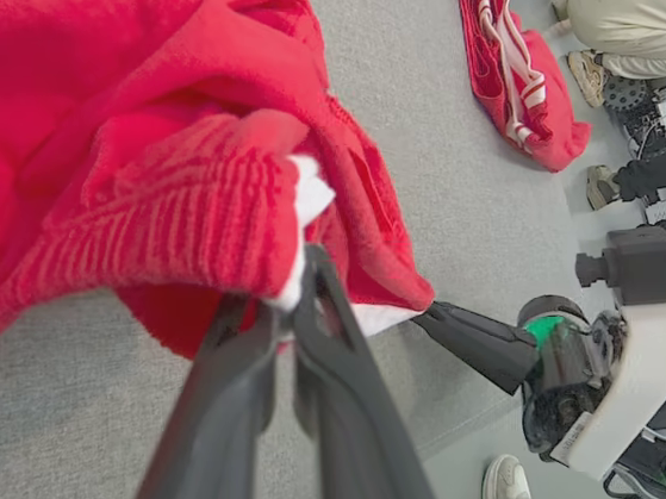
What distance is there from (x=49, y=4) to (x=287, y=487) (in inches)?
8.30

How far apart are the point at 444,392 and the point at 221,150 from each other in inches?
12.25

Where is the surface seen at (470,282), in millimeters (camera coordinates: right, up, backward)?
(92, -22, -407)

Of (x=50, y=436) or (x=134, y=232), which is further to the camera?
(x=50, y=436)

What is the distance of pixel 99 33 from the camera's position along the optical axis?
4.70 inches

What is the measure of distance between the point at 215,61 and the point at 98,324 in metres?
0.106

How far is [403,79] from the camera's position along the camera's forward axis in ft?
1.263

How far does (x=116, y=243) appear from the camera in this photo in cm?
9.2

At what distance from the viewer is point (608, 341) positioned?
30.5 cm

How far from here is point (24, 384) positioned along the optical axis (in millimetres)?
164

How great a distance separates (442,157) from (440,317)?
0.136 meters

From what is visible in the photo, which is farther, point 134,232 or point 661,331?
point 661,331

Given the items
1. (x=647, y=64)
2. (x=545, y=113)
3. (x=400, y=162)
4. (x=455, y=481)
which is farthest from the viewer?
(x=647, y=64)

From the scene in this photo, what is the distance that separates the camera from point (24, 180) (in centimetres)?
12.7

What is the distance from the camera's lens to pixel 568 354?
12.23 inches

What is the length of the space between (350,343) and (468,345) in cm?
24.5

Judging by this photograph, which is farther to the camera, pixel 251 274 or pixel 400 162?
pixel 400 162

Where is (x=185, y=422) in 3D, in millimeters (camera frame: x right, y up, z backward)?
(-18, -21, -69)

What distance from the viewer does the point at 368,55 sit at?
1.159 feet

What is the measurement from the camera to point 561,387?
11.95 inches

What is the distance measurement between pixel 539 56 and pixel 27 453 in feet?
1.896

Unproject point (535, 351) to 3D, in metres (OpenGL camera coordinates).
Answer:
(0.105, -0.053, -0.318)

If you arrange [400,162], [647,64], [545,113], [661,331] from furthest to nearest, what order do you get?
1. [647,64]
2. [545,113]
3. [400,162]
4. [661,331]
